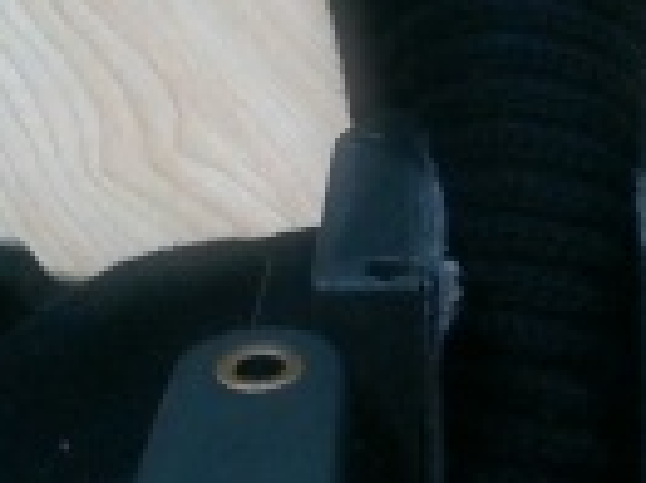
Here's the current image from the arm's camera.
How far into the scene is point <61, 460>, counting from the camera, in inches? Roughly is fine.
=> 4
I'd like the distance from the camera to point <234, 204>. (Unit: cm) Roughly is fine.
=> 34
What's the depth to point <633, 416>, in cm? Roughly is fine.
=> 8
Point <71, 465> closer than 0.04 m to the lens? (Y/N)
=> N
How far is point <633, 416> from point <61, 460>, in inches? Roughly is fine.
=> 2
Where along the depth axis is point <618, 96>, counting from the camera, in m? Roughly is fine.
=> 0.09
